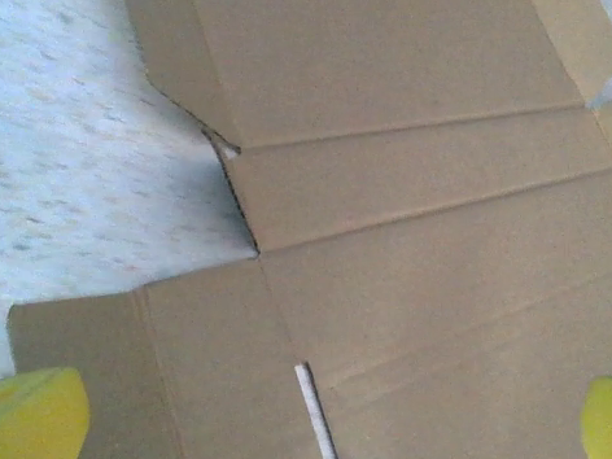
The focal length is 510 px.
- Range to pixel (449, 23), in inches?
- Looks like 13.1 inches.
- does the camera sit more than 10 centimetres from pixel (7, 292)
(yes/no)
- yes
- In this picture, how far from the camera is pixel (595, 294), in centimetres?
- Looks like 30.0 centimetres.
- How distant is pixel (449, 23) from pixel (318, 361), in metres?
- Around 0.242 metres.
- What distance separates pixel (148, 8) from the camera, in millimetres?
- It's about 249 millimetres away.
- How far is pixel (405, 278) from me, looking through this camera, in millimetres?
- Roughly 254 millimetres from the viewpoint.
